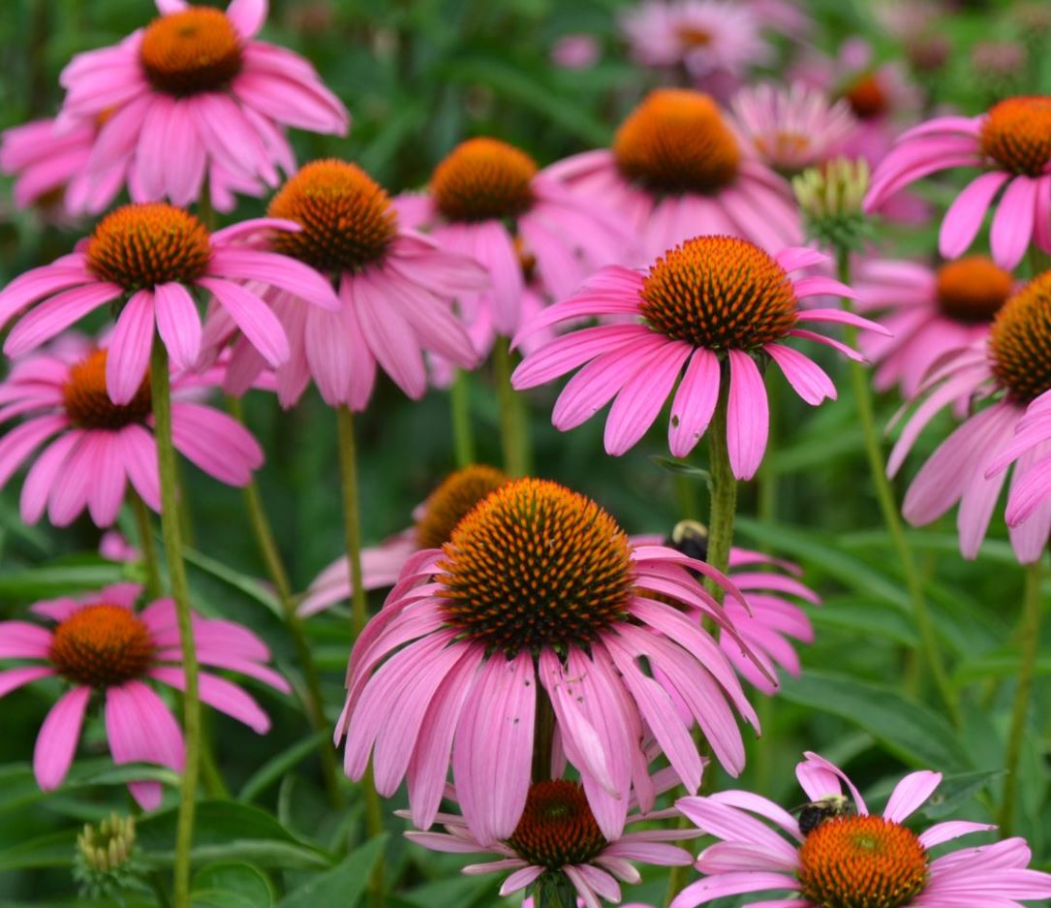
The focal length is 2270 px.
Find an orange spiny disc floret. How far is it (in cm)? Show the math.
Location: (536, 570)
Edges: (440, 580), (629, 557)
Apparent span = sqrt((629 - 440)**2 + (580 - 557)**2) = 190 px
Physical span ~ 3.8 cm
Depth = focal length * physical span / apparent span = 2270 * 3.8 / 190 = 45.4 cm
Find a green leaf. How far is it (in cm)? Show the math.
Location: (881, 718)
Edges: (786, 678), (970, 762)
Apparent span = sqrt((970 - 786)**2 + (762 - 678)**2) = 202 px
Physical span ~ 4.9 cm
Depth = focal length * physical span / apparent span = 2270 * 4.9 / 202 = 55.1 cm
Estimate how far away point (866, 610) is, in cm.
61.4
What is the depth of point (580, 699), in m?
0.432
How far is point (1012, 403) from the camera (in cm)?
53.4
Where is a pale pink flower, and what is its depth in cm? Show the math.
Location: (551, 643)
Edges: (349, 697), (733, 631)
Apparent span = sqrt((733 - 349)**2 + (697 - 631)**2) = 390 px
Physical span ~ 7.6 cm
Depth = focal length * physical span / apparent span = 2270 * 7.6 / 390 = 44.2 cm
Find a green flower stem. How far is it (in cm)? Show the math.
Location: (894, 514)
Edges: (836, 253), (957, 724)
Apparent span = sqrt((957 - 836)**2 + (724 - 253)**2) = 486 px
Physical span ~ 12.2 cm
Depth = focal length * physical span / apparent span = 2270 * 12.2 / 486 = 57.0 cm
